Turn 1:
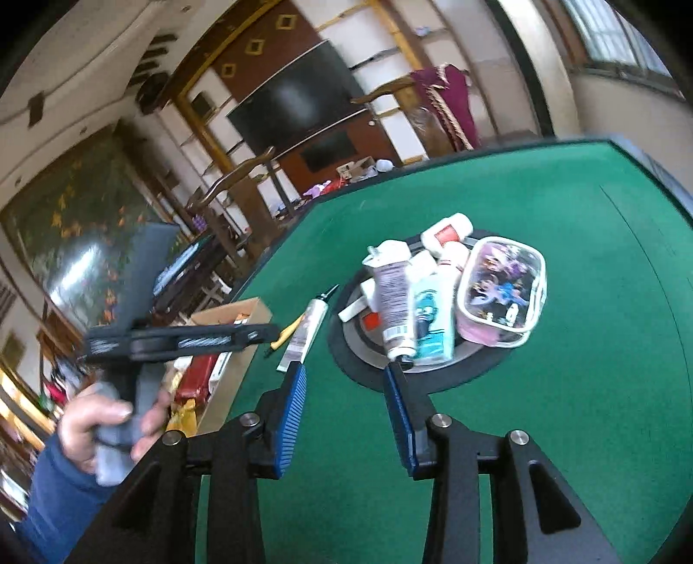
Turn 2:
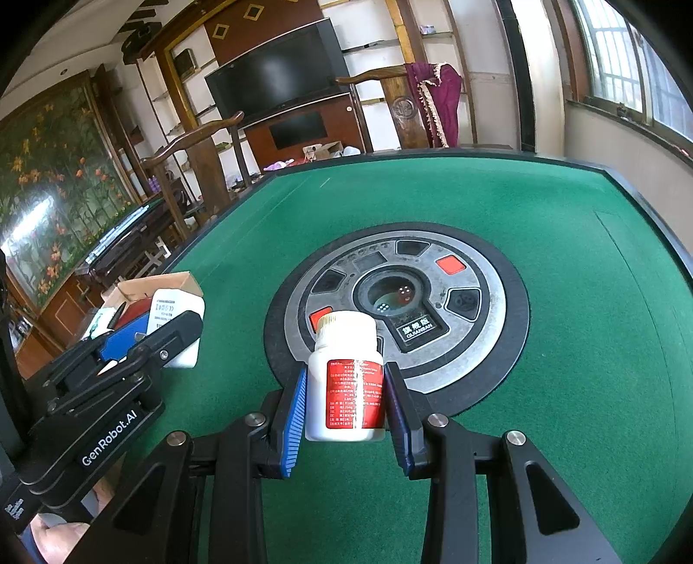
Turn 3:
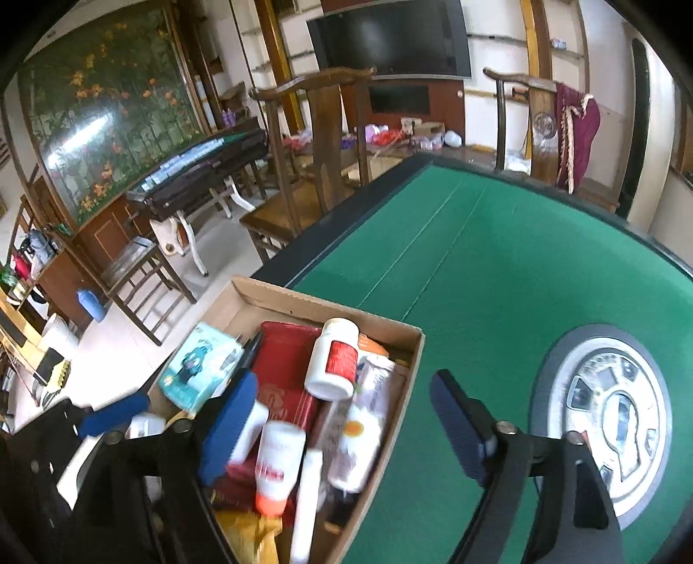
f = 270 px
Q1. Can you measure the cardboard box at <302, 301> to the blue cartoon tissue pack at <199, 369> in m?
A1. Somewhere around 0.11 m.

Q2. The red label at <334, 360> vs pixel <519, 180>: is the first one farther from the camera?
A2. no

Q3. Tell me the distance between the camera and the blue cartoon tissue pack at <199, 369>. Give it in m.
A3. It's about 0.19 m away.

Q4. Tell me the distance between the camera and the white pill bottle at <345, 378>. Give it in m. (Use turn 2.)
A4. Close to 0.10 m.

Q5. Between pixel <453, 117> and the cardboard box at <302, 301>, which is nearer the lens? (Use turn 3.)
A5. I'd say the cardboard box at <302, 301>.

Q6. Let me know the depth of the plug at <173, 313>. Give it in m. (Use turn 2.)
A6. Approximately 0.14 m.

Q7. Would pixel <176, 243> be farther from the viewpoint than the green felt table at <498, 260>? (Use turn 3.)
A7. yes

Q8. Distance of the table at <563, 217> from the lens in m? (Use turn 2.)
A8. 0.24 m or so.

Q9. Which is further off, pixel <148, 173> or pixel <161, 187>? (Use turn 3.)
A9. Pixel <148, 173> lies farther out.

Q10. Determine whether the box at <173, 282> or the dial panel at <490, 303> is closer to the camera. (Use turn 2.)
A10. That's the dial panel.

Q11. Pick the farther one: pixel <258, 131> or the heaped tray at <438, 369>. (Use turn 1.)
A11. Pixel <258, 131> is the farther one.

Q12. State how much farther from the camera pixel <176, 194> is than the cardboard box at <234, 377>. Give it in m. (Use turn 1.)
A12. The gap is 2.53 m.

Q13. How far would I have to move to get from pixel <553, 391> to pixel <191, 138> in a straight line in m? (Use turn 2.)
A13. 1.02 m or so.

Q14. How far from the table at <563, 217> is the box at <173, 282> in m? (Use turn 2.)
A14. That's roughly 0.51 m.

